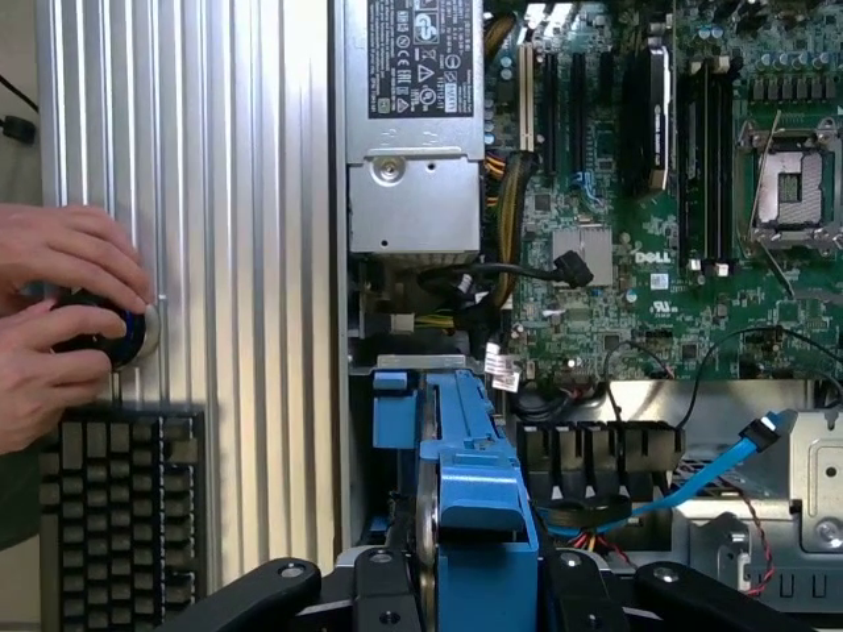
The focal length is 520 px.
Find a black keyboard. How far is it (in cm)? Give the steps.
Pixel: (127, 507)
Edge pixels: (44, 517), (204, 517)
Span in the image = 204 - 44 = 160 px
Actual span ≈ 12.1 cm
Distance = focal length × actual span / span in the image = 520 × 12.1 / 160 = 39.3 cm
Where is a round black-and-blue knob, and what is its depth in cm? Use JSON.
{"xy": [119, 332], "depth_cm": 37.5}
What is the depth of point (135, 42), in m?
0.423
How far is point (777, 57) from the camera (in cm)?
37.9
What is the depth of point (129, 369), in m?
0.429
